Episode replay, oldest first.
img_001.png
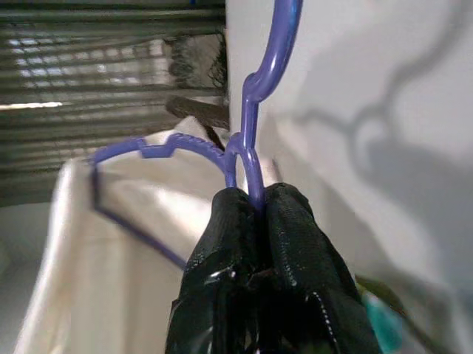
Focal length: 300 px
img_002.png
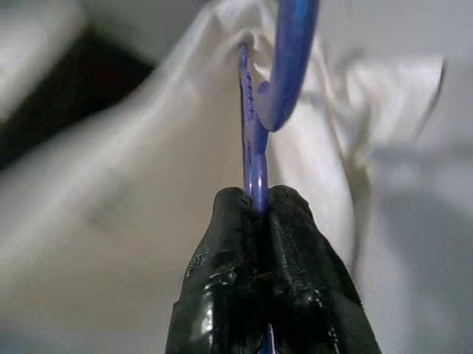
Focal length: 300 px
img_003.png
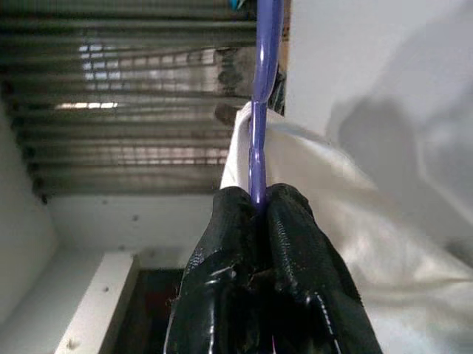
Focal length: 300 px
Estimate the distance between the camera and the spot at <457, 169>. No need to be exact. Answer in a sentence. The camera is 16 cm from the spot at <457, 169>.
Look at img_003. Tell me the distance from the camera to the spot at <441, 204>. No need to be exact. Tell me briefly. Roughly 17 cm from the viewpoint.
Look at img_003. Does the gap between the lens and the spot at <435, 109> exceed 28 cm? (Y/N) N
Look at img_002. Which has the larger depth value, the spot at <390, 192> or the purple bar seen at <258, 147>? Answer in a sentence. It would be the spot at <390, 192>.
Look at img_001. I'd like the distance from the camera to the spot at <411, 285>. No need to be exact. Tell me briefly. Around 13 cm.
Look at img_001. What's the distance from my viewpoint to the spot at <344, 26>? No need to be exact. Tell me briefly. Roughly 17 cm.
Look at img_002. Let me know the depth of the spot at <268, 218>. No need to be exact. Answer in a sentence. It's roughly 8 cm from the lens.
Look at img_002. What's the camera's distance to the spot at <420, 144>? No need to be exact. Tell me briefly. Somewhere near 18 cm.
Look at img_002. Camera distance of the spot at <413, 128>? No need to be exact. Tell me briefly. About 18 cm.
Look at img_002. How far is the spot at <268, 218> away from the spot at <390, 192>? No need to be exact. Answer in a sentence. My estimate is 13 cm.
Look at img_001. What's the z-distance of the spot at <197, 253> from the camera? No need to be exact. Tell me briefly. Close to 7 cm.
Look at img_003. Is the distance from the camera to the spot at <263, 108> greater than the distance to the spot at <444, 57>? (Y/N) N
